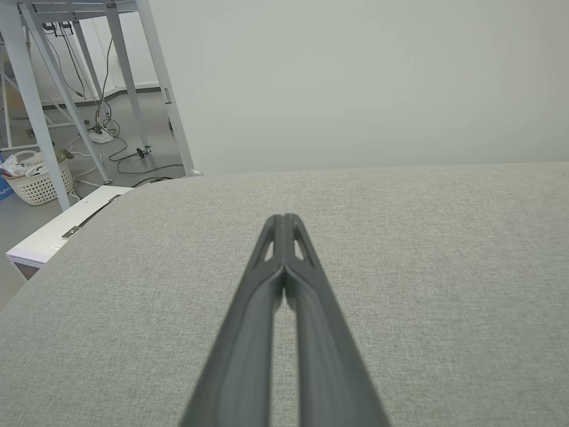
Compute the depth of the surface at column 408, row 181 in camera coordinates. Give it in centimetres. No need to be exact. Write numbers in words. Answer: Forty-one centimetres
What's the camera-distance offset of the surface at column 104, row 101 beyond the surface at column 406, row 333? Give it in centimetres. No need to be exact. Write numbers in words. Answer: Two hundred four centimetres
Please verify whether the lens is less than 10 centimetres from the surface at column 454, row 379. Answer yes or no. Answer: No
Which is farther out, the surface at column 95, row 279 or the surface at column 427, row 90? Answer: The surface at column 427, row 90
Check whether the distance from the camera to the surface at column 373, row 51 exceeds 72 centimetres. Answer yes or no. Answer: No
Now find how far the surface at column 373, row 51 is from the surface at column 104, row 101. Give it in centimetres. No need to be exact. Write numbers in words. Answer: Two hundred forty-six centimetres
